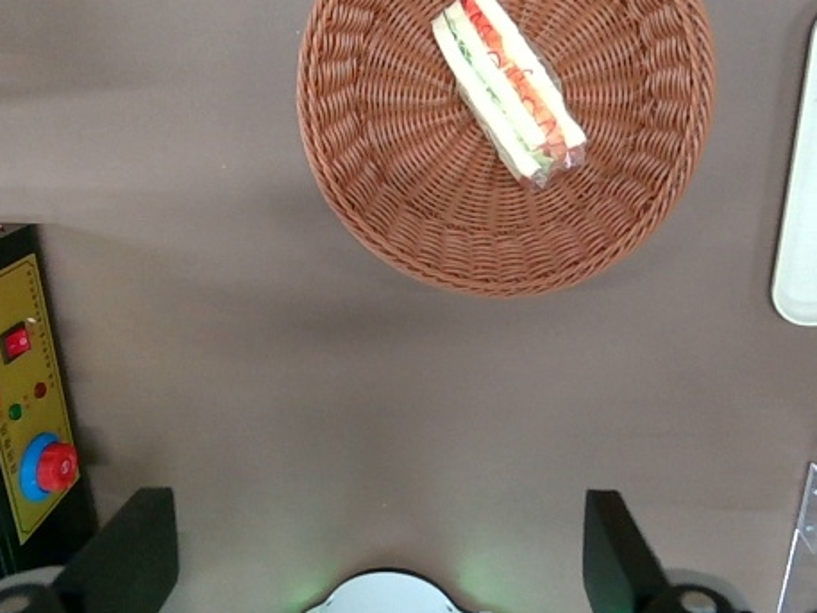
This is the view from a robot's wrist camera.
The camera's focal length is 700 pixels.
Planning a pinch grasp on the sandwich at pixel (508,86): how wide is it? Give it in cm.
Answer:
5.3 centimetres
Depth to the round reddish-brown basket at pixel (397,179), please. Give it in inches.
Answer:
21.9 inches
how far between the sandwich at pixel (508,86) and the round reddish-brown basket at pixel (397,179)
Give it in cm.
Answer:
14.2 centimetres
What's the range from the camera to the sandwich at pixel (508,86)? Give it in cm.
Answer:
44.6 centimetres
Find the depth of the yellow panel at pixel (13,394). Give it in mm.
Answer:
565 millimetres
